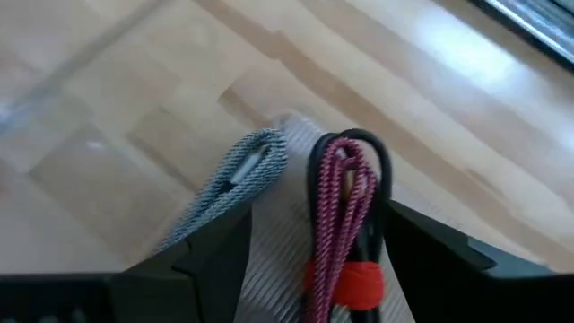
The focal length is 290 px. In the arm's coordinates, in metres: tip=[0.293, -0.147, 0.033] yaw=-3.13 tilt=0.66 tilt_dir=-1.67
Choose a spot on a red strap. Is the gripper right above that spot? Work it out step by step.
Red strap: pixel (360, 288)
Spot straight below the gripper: (318, 211)
Gap right in the picture ≈ 0.018 m
Gap up in the picture ≈ -0.028 m
Picture right, in the arm's axes = (cos(yaw), sin(yaw)) = (cos(-3.13), sin(-3.13)) = (-1.000, -0.012)
Picture up, in the arm's axes = (-sin(yaw), cos(yaw)) = (0.012, -1.000)
Move = gap right * picture right + gap up * picture up = 0.018 * (-1.000, -0.012) + (-0.028) * (0.012, -1.000) = (-0.018, 0.028) m
Target = tip + move = (0.293, -0.147) + (-0.018, 0.028) = (0.275, -0.119) m
Length of the move = sqrt((-0.018)^2 + 0.028^2) = 0.033 m
Lined up (within 0.02 m)? 0.033 >= 0.02, so no
